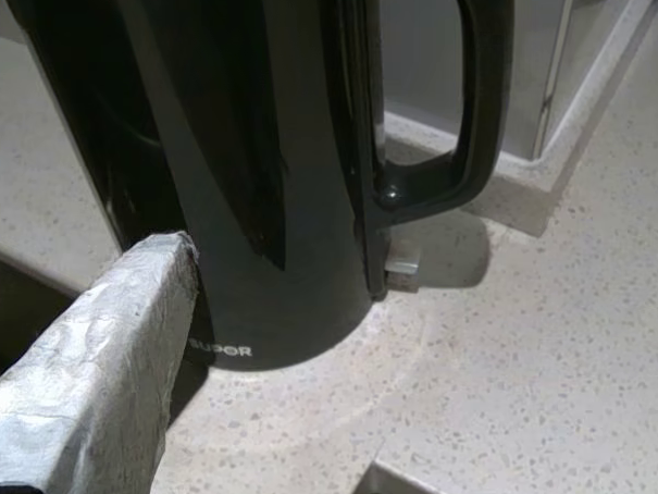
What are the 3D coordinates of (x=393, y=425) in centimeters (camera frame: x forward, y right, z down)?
(35.3, 3.3, 9.1)

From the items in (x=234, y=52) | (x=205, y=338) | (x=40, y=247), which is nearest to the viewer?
(x=234, y=52)

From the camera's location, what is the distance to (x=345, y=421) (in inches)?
14.00

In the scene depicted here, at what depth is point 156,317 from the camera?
106 mm

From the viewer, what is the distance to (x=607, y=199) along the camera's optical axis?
437 mm

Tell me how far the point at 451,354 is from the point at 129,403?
29.8 centimetres

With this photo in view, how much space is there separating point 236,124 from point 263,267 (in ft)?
0.262

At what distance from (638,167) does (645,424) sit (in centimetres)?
18.9

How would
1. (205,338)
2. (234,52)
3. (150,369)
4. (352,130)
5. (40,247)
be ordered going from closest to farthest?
(150,369) < (234,52) < (352,130) < (205,338) < (40,247)

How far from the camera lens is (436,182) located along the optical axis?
12.94 inches

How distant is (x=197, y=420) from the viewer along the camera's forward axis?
1.195 ft

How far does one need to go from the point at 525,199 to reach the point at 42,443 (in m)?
0.360

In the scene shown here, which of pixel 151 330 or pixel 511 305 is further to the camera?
pixel 511 305

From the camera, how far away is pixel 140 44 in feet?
0.797

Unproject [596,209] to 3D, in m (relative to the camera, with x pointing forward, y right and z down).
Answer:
(0.433, 0.169, -0.024)

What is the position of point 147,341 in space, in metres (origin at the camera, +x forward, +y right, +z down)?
(0.102, -0.025, 0.013)

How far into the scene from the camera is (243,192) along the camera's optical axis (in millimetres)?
295

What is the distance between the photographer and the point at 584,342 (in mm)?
373

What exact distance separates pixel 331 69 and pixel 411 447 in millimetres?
186

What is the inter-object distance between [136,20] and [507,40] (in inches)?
5.30

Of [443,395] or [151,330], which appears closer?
[151,330]

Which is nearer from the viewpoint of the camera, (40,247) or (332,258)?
(332,258)

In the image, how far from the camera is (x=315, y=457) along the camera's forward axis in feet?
1.132
